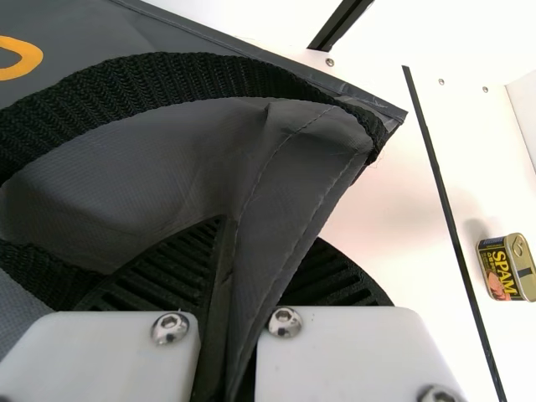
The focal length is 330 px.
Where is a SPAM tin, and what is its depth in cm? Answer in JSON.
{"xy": [505, 257], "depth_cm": 48.0}
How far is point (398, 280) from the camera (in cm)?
43.1
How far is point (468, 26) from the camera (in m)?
0.492
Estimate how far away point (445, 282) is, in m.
0.466
